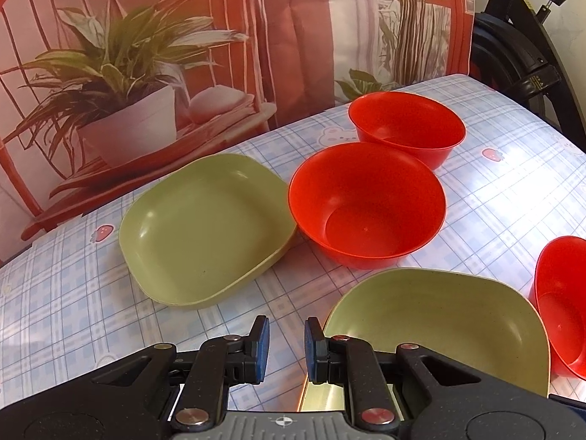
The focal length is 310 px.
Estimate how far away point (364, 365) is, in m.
0.082
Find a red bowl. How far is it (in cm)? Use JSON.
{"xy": [371, 204], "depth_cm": 25.8}
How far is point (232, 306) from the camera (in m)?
0.228
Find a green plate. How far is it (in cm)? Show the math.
Location: (216, 223)
Edge pixels: (134, 277), (282, 180)
Size in pixels = sqrt((282 - 134)^2 + (277 - 180)^2) = 177 px
Physical size: about 14.3 cm
Depth = focal length * physical size / size in pixels = 310 * 14.3 / 177 = 25.0 cm
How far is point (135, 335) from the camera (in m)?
0.221
